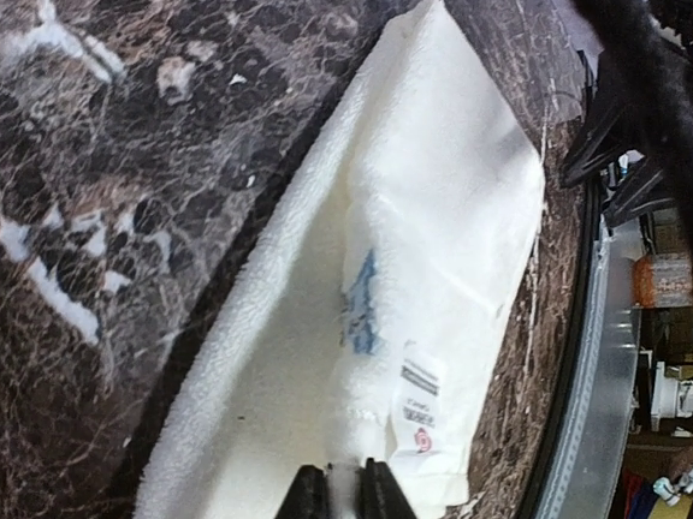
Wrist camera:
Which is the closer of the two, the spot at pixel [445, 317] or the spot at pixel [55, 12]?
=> The spot at pixel [55, 12]
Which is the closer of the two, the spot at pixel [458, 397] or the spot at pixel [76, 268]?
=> The spot at pixel [76, 268]
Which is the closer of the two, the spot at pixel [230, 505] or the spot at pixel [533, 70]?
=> The spot at pixel [230, 505]
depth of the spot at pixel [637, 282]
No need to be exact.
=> 66 centimeters
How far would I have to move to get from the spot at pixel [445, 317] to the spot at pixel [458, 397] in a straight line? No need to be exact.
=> 4 centimeters
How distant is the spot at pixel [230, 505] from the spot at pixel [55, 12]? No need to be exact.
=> 15 centimeters
